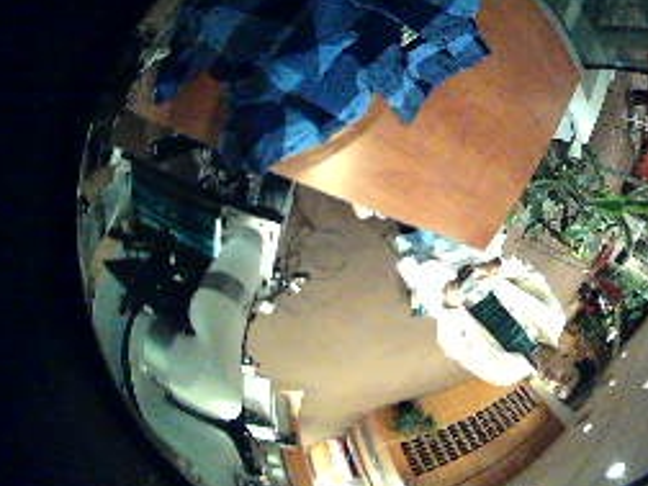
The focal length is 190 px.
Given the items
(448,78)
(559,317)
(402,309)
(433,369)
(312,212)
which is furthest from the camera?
(433,369)

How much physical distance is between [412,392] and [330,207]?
3.810 metres

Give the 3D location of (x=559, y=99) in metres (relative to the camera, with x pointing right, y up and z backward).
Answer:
(0.484, 0.346, -0.127)

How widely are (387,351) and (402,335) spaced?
0.312 m

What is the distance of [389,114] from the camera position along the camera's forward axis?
0.246 meters

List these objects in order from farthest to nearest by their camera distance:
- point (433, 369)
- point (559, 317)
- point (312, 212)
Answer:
point (433, 369)
point (312, 212)
point (559, 317)

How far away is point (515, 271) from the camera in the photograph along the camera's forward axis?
1.810ft

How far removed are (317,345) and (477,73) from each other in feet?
7.001

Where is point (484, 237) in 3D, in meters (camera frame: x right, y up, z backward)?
(0.369, 0.004, -0.346)

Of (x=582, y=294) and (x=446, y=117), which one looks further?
(x=582, y=294)

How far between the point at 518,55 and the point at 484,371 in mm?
1065

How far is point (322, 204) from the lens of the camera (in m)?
1.113

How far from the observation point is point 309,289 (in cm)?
145.5

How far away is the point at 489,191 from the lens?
0.935ft

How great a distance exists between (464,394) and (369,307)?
3.868 m

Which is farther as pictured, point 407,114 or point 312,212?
point 312,212

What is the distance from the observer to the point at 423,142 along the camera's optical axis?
0.260 metres

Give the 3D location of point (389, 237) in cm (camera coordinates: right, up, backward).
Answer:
(40.5, 2.9, -119.0)

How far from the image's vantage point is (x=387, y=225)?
1142mm

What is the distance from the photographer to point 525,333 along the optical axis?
0.437 m

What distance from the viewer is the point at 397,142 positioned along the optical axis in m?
0.266

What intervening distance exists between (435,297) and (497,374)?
443mm

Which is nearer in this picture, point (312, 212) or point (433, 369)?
point (312, 212)
